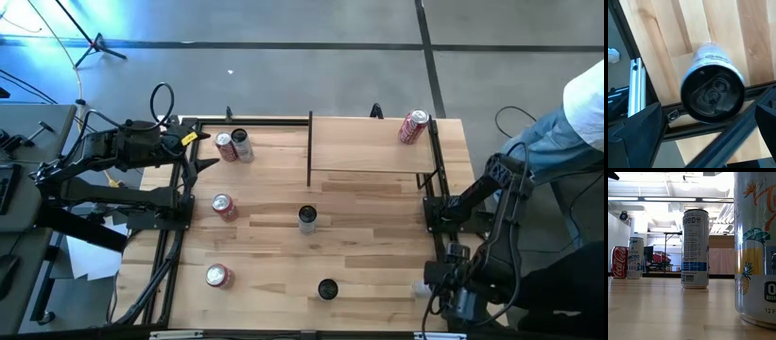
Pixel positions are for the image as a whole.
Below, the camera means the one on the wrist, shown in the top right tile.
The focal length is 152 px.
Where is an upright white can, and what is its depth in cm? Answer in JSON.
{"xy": [713, 89], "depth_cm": 12.5}
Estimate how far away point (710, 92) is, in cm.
12.6
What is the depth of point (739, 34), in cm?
25.3
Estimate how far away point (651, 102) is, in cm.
30.6
